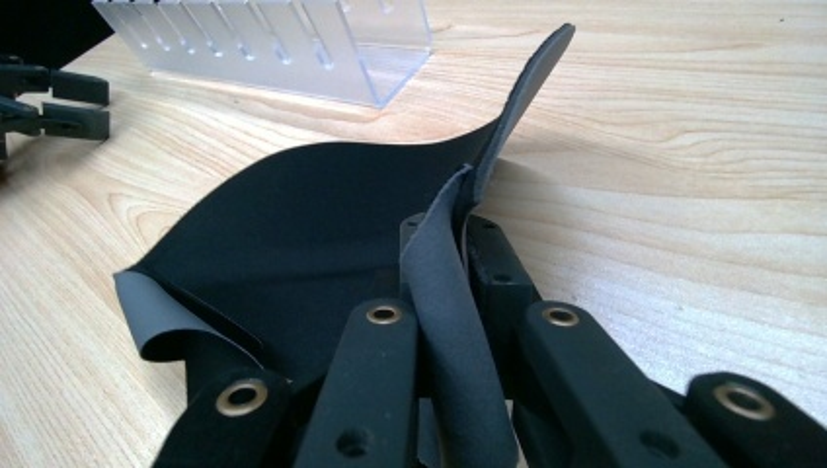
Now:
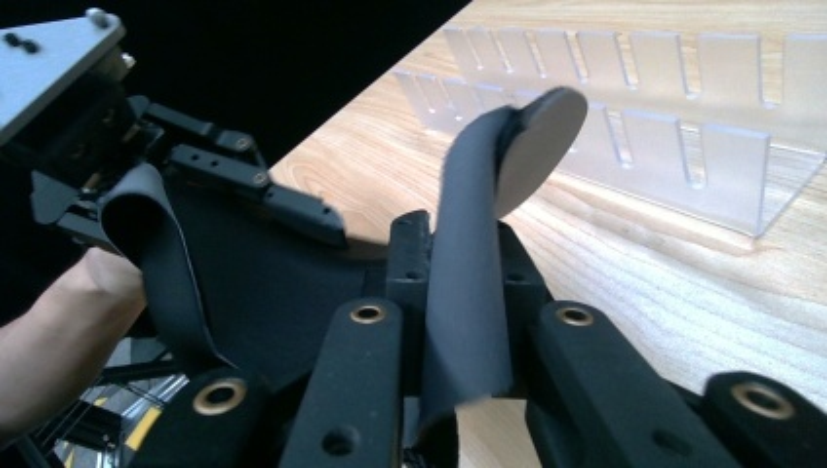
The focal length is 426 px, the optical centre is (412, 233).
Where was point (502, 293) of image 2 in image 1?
on the gripper
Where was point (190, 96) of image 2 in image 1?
out of view
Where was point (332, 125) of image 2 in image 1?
hidden
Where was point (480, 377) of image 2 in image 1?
moved
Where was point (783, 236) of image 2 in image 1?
[396, 104]
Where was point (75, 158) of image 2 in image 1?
moved
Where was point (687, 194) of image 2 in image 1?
[327, 77]
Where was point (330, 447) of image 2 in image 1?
on the gripper
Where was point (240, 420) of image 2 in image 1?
on the gripper
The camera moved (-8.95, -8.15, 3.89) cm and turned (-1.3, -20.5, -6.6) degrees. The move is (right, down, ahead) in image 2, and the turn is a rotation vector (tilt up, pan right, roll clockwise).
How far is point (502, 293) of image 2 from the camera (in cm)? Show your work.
Match in image 1: it moves with the camera, so can't triangulate
Depth by eye ≈ 7.9 cm
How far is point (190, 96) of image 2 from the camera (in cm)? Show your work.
Match in image 1: out of view, so can't triangulate
Depth by eye ≈ 74.6 cm
